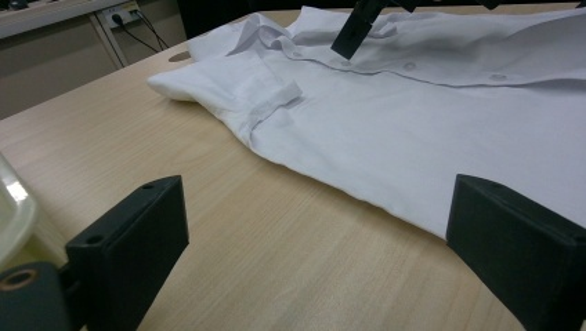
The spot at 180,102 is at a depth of 331 millimetres.
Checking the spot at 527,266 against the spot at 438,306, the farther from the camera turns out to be the spot at 438,306.
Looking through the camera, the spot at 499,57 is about 274 millimetres away.
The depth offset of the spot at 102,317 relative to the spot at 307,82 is -251 millimetres.
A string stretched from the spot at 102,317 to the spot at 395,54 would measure 345 millimetres.
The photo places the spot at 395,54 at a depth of 329 millimetres.
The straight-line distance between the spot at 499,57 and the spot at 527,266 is 277 millimetres.
